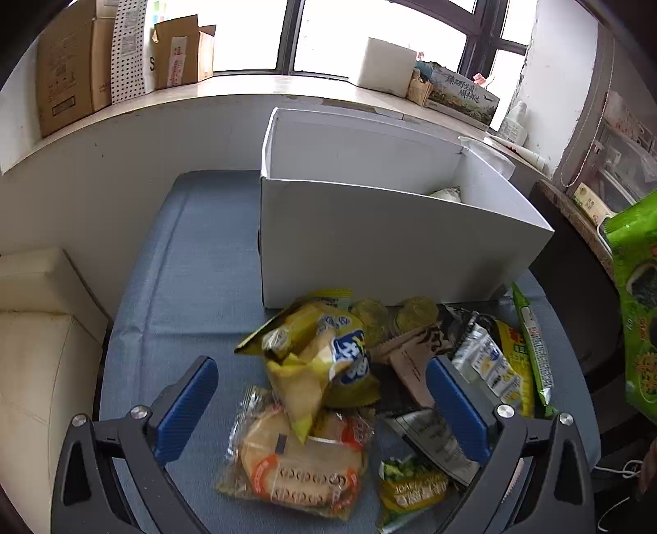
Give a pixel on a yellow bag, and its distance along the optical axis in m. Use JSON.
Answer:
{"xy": [320, 353], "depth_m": 0.128}

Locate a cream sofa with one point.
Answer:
(37, 349)

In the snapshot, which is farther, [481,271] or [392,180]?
[392,180]

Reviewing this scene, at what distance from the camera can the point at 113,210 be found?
1.155ft

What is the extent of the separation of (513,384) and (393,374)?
98mm

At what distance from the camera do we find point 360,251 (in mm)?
171

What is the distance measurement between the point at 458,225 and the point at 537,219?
0.150 meters

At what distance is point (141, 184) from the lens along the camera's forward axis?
1.110ft

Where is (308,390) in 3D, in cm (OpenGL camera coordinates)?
(-0.8, -5.3, -11.8)

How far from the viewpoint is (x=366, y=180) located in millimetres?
337

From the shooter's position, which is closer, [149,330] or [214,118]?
[149,330]

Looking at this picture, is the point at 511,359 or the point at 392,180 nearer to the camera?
the point at 511,359

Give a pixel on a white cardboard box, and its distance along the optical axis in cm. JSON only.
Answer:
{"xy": [370, 238], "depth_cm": 16.3}

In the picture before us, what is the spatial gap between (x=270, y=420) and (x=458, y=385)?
113 millimetres

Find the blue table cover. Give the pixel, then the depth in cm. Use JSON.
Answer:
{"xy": [193, 288], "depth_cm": 21.2}

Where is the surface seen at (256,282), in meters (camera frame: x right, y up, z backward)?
(-0.063, 0.002, -0.230)

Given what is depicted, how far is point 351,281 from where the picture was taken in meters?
0.196

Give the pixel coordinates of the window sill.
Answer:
(246, 86)

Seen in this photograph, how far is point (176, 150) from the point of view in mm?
317

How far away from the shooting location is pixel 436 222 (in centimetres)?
15.7

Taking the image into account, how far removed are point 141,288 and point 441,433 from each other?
0.887 ft

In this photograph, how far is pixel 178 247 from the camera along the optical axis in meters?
0.241
